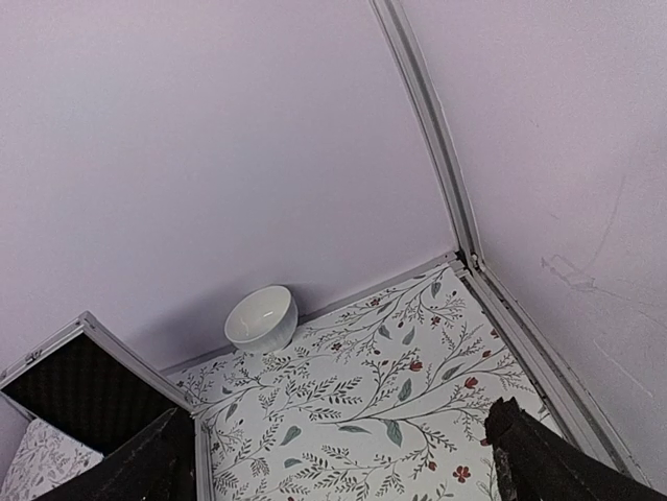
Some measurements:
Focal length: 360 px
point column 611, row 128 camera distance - 158 mm
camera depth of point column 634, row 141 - 143 mm
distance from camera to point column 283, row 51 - 409 mm
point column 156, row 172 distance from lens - 461 mm
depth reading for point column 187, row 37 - 380 mm
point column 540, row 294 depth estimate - 366 mm
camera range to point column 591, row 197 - 209 mm
